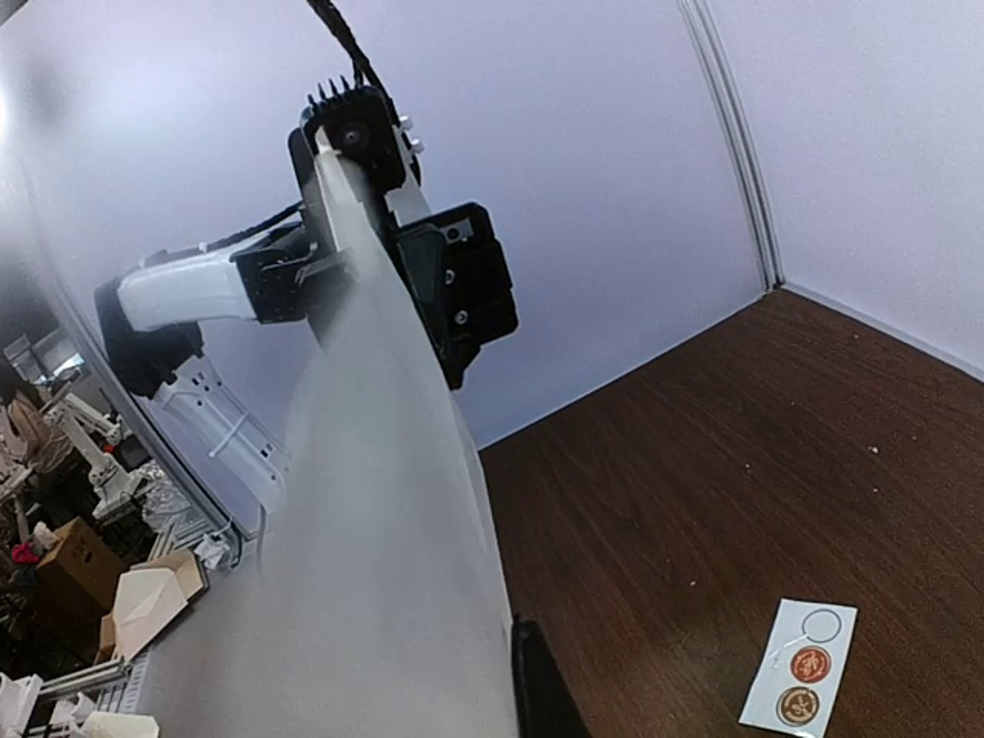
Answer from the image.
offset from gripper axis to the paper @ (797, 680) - 22.2 cm to the right, 25.0 cm down.
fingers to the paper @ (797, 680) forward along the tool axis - 11.7 cm.
